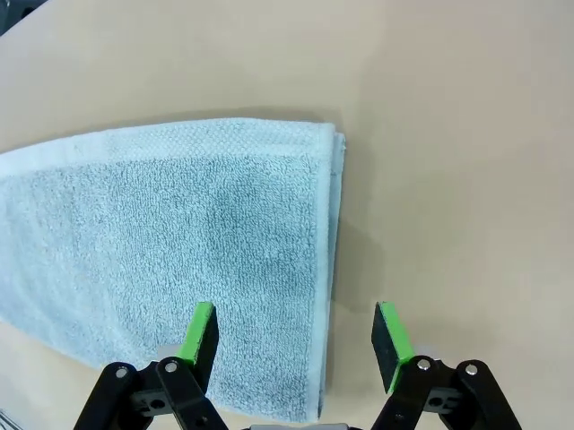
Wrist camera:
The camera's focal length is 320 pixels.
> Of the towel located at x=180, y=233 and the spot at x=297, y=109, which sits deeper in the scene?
towel located at x=180, y=233
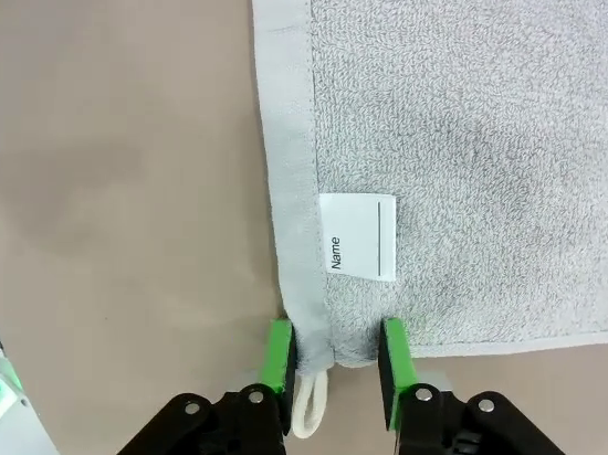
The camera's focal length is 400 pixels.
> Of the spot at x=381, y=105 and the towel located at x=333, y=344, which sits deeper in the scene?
towel located at x=333, y=344
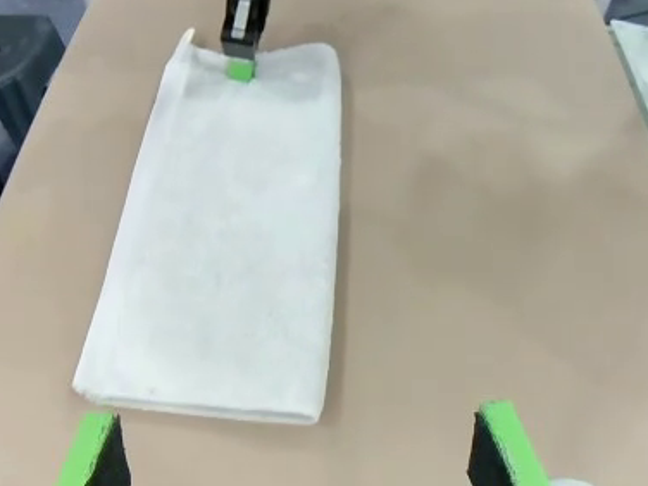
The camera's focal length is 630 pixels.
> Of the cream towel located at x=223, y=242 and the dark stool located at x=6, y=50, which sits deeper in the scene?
dark stool
